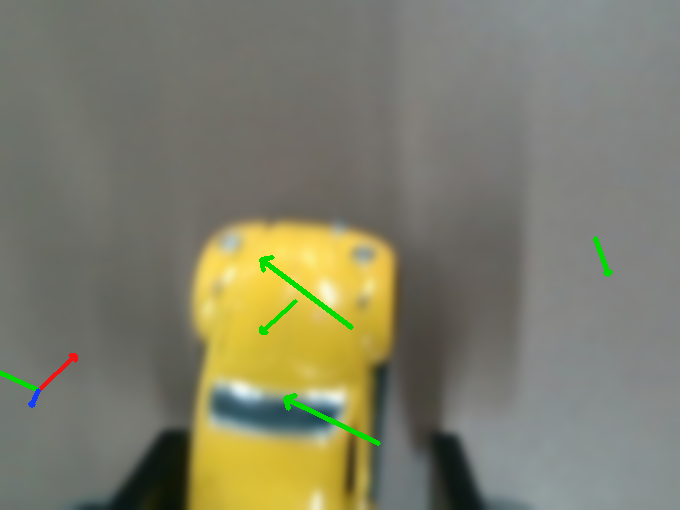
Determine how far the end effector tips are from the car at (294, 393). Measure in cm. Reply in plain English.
The separation between the fingertips and the car at (294, 393) measures 4.6cm.

